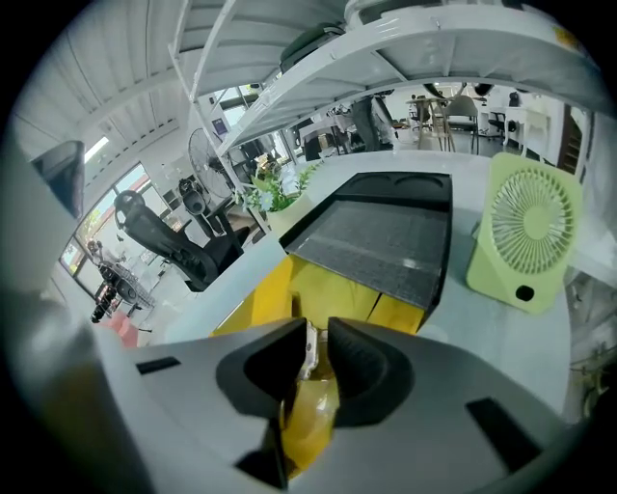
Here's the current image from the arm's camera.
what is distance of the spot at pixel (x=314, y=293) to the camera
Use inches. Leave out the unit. 8.3
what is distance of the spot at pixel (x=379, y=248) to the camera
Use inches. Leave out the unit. 6.3
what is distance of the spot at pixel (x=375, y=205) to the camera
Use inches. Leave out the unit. 8.6
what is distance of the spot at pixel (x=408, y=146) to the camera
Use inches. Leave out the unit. 78.6
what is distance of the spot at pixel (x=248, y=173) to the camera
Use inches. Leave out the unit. 139.4
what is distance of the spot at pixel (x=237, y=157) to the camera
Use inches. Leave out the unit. 128.4
